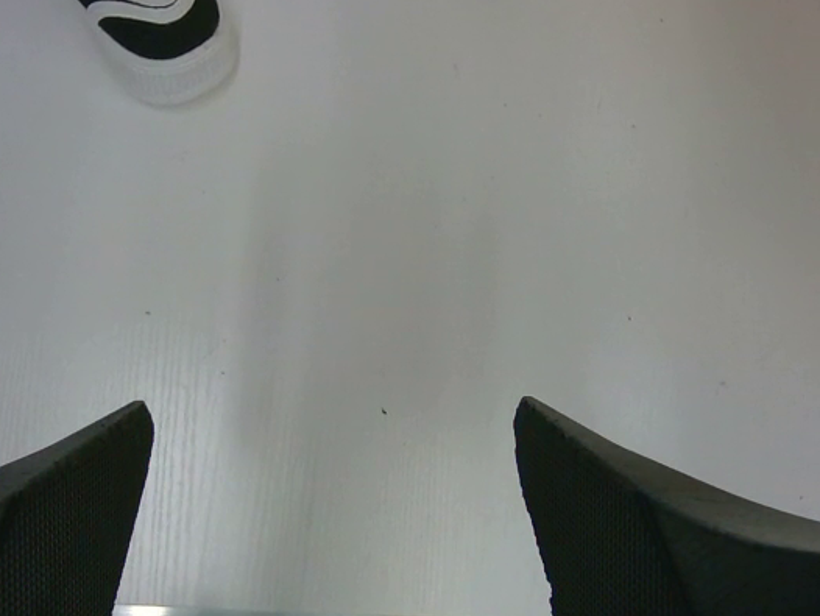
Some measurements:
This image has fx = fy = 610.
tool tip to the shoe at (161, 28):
11 in
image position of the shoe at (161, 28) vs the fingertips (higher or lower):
higher
